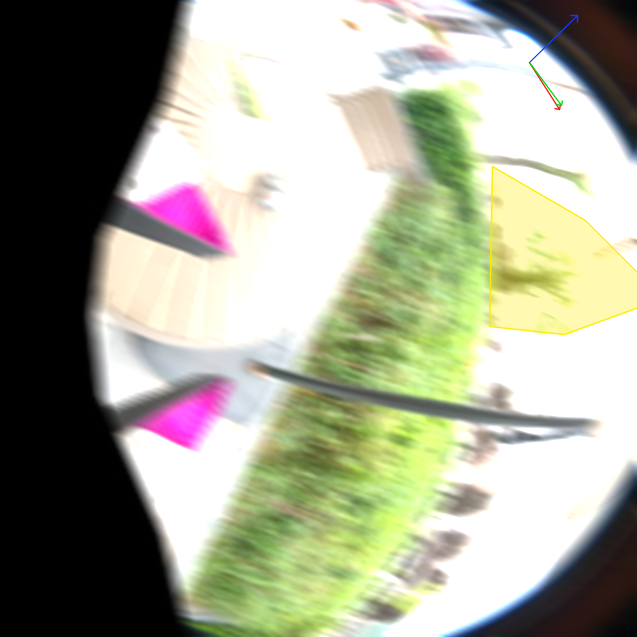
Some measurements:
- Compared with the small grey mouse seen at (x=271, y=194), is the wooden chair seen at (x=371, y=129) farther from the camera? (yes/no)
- Yes.
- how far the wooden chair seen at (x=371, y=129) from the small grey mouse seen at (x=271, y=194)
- 93.0 cm.
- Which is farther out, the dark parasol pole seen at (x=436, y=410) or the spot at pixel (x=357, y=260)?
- The spot at pixel (x=357, y=260).
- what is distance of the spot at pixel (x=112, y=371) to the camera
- 78.3 cm.
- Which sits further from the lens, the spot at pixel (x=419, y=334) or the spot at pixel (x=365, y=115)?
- The spot at pixel (x=419, y=334).
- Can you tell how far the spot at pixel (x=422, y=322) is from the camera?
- 192.2 cm.
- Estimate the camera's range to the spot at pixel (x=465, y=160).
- 254.7 cm.
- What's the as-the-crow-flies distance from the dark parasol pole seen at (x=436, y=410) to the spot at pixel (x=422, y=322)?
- 136.9 cm.
